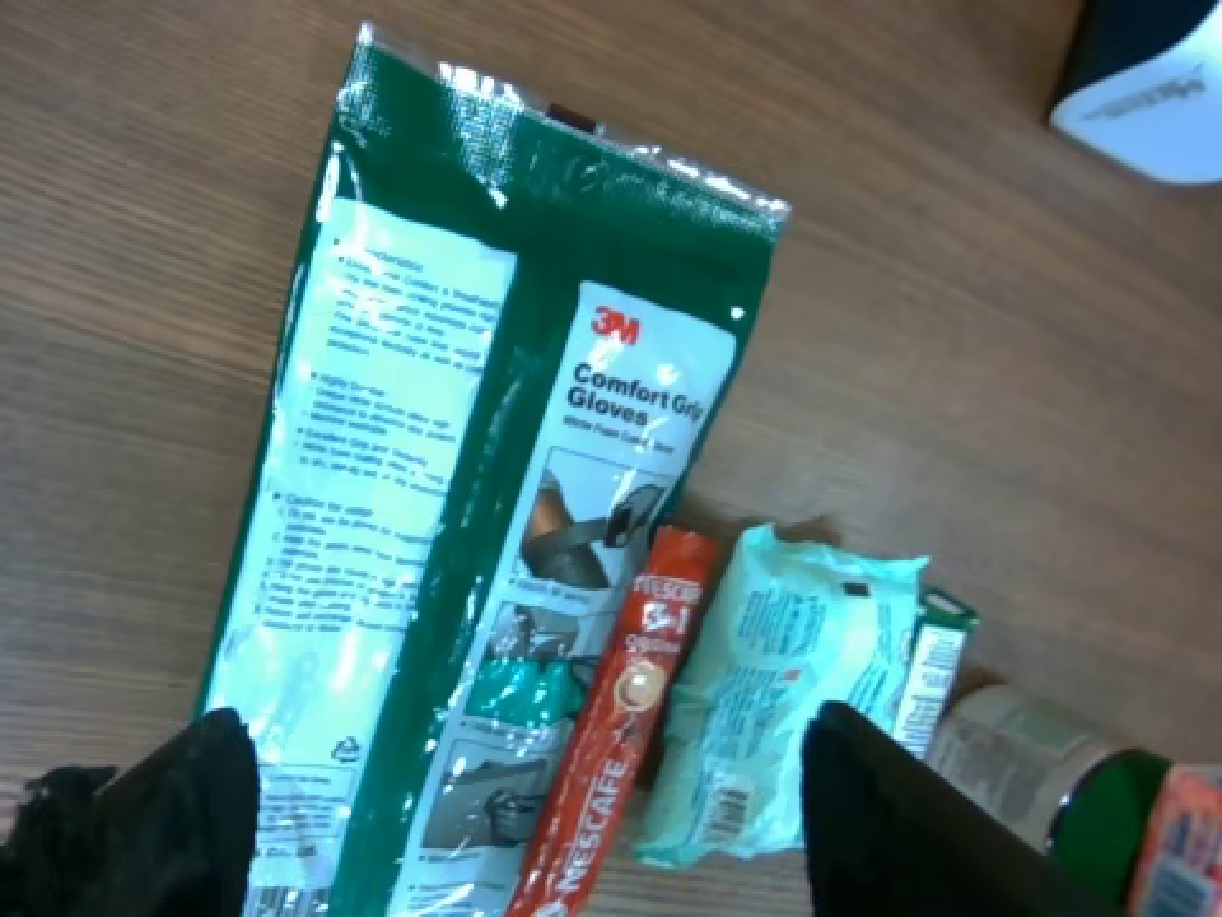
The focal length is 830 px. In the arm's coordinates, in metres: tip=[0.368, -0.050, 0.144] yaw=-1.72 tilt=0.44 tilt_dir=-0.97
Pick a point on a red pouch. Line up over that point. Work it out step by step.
Red pouch: at (589, 798)
Going straight down, the gripper lands at: (365, 500)
Error right in the image: about 0.068 m
Error up in the image: about -0.101 m
Image right, in the arm's axes = (cos(yaw), sin(yaw)) = (cos(-1.72), sin(-1.72)) = (-0.149, -0.989)
Image up, in the arm's axes = (-sin(yaw), cos(yaw)) = (0.989, -0.149)
Move = error right * image right + error up * image up = 0.068 * (-0.149, -0.989) + (-0.101) * (0.989, -0.149) = (-0.110, -0.052) m
Goal = tip + move = (0.368, -0.050) + (-0.110, -0.052) = (0.258, -0.102) m
Length of the move = sqrt((-0.110)^2 + (-0.052)^2) = 0.122 m
Already lined up (within 0.02 m)? 0.122 >= 0.02, so no
